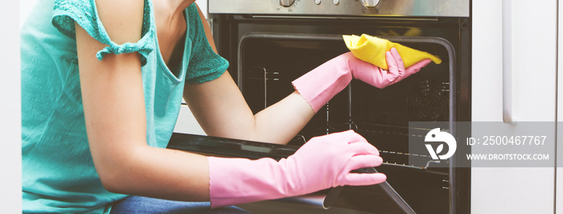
**Question:** Which is nearer to us in this shot, the pink rubber glove at (295, 170) or the yellow cleaning cloth?
**Answer:** The pink rubber glove

**Question:** How long is the pink rubber glove at (295, 170), measured along its longest visible side, in feet?
**Answer:** 0.9 ft

